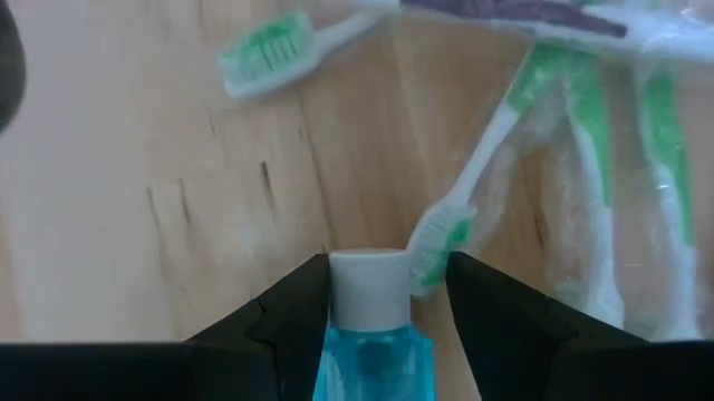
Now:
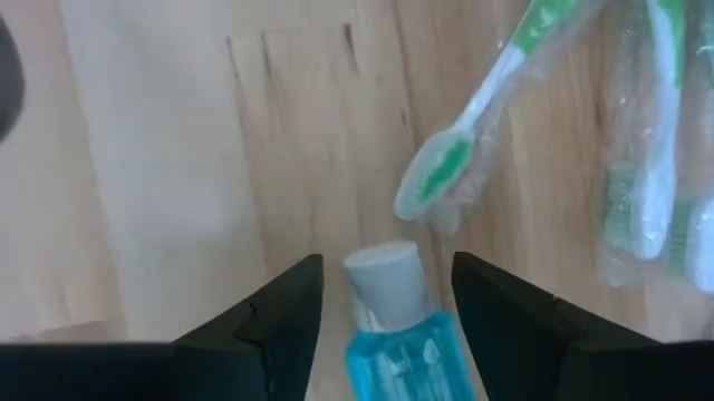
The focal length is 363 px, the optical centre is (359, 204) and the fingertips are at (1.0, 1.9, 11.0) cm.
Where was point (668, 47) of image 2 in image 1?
[594, 164]
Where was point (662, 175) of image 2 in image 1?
[609, 300]
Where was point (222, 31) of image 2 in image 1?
[143, 183]
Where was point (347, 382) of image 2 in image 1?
out of view
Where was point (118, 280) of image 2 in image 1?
out of view
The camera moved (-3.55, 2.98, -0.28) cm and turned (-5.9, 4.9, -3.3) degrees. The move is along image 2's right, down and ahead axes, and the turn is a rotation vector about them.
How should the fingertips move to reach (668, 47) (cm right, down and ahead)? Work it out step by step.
Match in image 1: (594, 164)
Lens distortion: small
With the camera's turn undone = (594, 164) rotated by (5.9, -4.9, 3.3) degrees = (558, 141)
Disparity in x = 558 - 668 = -110 px
Pixels from centre = 558 - 359 = 199 px
Depth = (focal length * move right - pixels from centre * move ahead) / disparity = (363 * (-3.55) - 199 * (-0.28)) / (-110) = (-1288.65 - (-55.72)) / (-110) = -1232.93 / (-110) = 11.2 cm
Right of the camera ~ 9.7 cm
Down from the camera ~ -4.9 cm
Offset = (right, down, depth) - fingertips = (9.7, -4.9, 11.2) - (1.0, 1.9, 11.0) = (8.7, -6.8, 0.2) cm
Between the fingers? no
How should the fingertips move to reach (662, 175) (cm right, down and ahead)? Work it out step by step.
Match in image 1: (609, 300)
Lens distortion: small
With the camera's turn undone = (609, 300) rotated by (5.9, -4.9, 3.3) degrees = (556, 269)
Disparity in x = 556 - 662 = -106 px
Pixels from centre = 556 - 359 = 197 px
Depth = (focal length * move right - pixels from centre * move ahead) / disparity = (363 * (-3.55) - 197 * (-0.28)) / (-106) = (-1288.65 - (-55.16)) / (-106) = -1233.49 / (-106) = 11.6 cm
Right of the camera = (x - centre x) * depth / focal length = (662 - 359) * 11.6 / 363 = 9.7 cm
Down from the camera = (y - centre y) * depth / focal length = (175 - 204) * 11.6 / 363 = -0.9 cm
Offset = (right, down, depth) - fingertips = (9.7, -0.9, 11.6) - (1.0, 1.9, 11.0) = (8.7, -2.8, 0.6) cm
Between the fingers? no
